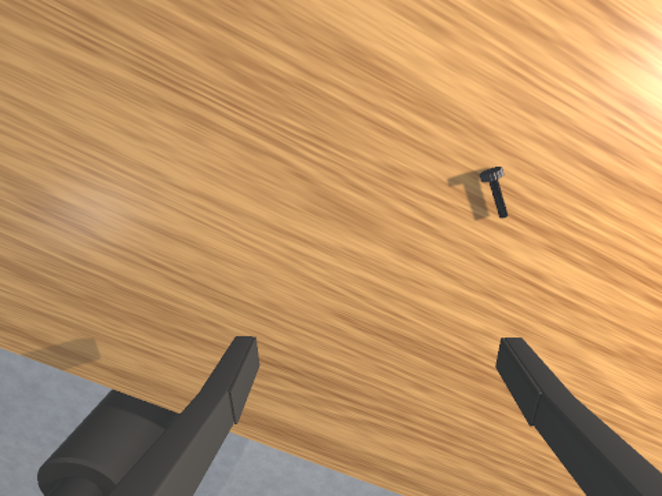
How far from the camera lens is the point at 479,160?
0.703 ft

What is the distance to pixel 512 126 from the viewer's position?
0.672 feet

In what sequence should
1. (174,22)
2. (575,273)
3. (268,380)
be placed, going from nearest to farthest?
1. (174,22)
2. (575,273)
3. (268,380)

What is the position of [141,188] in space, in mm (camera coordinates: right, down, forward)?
(-135, -43, 243)

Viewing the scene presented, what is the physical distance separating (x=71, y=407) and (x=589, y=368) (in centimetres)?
215.4

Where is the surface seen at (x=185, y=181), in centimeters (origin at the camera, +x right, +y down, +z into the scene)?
(-10.2, -4.7, 23.8)

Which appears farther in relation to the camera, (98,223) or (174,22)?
(98,223)

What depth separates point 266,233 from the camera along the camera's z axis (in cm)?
24.7

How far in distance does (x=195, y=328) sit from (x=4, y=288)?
158mm

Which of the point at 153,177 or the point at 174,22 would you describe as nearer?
the point at 174,22

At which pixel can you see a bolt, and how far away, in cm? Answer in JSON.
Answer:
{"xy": [495, 188], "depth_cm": 21.0}

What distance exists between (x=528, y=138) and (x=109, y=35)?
0.271 meters

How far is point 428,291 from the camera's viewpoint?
253 mm

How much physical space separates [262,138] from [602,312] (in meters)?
0.288

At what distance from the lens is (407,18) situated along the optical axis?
0.190 m

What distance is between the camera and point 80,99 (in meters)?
0.224

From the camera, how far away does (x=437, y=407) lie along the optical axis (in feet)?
0.968

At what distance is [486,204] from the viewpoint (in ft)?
0.736
